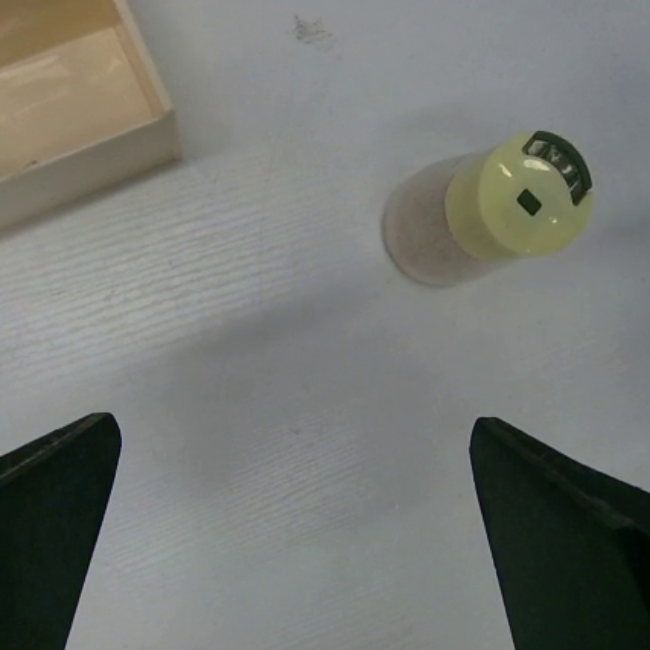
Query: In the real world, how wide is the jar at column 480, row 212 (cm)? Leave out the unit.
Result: 4.4
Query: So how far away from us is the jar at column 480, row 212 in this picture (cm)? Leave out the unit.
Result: 21.8
